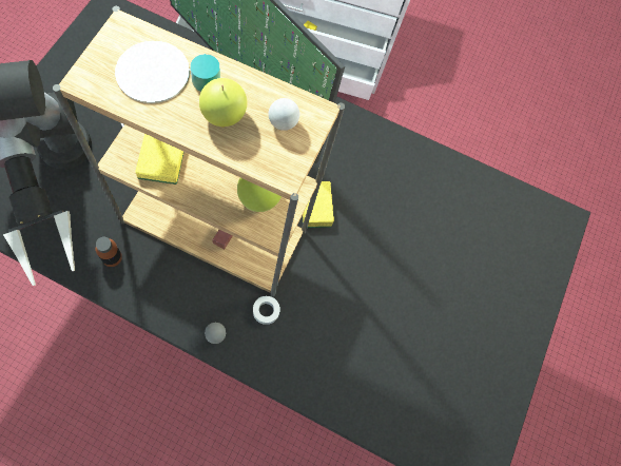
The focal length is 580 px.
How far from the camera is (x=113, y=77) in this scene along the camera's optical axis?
2.608 ft

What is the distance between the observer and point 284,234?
0.884 m

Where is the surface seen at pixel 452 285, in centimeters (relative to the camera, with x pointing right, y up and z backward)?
(30.8, -11.3, -128.6)

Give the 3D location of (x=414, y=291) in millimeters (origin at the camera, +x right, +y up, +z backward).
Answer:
(224, -126, -1270)

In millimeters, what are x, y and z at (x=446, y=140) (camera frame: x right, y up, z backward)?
(579, 395, -2515)

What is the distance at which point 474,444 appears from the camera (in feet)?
3.846

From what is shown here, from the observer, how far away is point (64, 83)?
78.3cm

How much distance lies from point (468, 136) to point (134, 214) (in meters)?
1.719

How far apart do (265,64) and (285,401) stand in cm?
67.1

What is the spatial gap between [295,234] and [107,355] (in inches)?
44.14

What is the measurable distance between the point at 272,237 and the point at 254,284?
0.252m

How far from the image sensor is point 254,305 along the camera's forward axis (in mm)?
1197

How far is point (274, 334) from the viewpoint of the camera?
1.199 meters

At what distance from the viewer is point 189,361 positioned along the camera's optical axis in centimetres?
205.9

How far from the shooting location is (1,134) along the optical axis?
0.996 meters

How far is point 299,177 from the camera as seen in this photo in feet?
2.537

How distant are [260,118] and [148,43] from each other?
202mm

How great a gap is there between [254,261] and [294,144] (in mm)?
487
